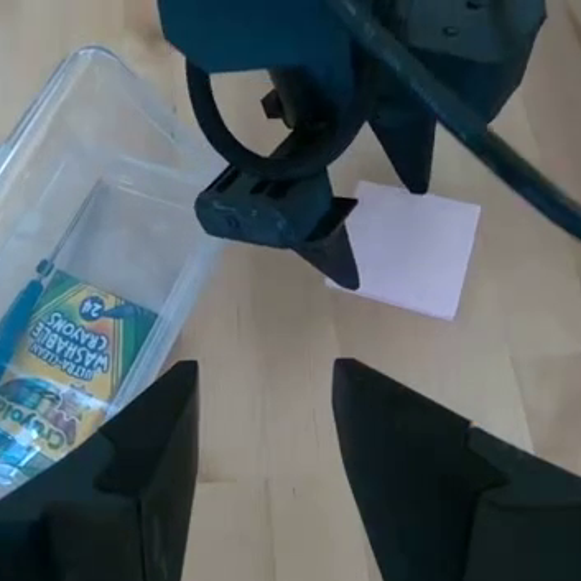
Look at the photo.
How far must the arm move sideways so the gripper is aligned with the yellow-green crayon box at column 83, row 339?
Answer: left 92mm
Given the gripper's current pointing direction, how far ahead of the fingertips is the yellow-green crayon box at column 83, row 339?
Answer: 189mm
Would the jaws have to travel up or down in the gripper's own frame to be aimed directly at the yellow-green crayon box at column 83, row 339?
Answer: down
